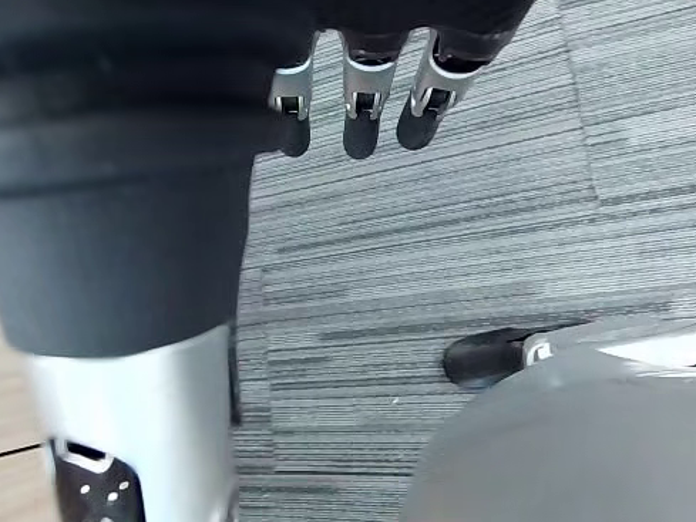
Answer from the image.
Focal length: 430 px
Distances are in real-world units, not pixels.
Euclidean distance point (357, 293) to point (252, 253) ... 0.19 m
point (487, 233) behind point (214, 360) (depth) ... 0.55 m
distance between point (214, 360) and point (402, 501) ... 0.62 m
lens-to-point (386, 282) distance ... 0.64 m
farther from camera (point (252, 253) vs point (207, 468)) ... point (252, 253)
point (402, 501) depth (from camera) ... 0.59 m
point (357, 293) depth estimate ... 0.64 m
